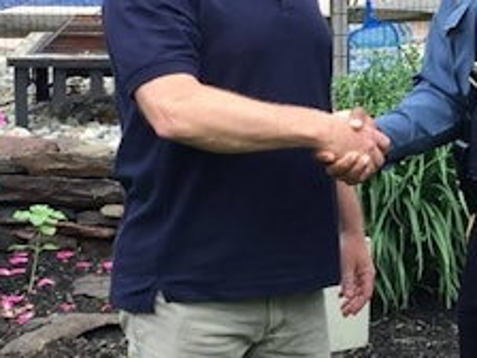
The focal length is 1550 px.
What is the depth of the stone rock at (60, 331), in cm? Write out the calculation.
Opposite edges: (1, 352), (116, 314)
Physical span ≈ 39.4 cm
Span in the image = √((116 - 1)² + (352 - 314)²) = 121 px
Depth = focal length · physical span / span in the image = 1550 · 39.4 / 121 = 504.7 cm
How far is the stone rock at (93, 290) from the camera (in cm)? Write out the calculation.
Opposite edges: (72, 288), (109, 288)
Physical span ≈ 13.2 cm
Span in the image = 109 - 72 = 37 px
Depth = focal length · physical span / span in the image = 1550 · 13.2 / 37 = 553.0 cm
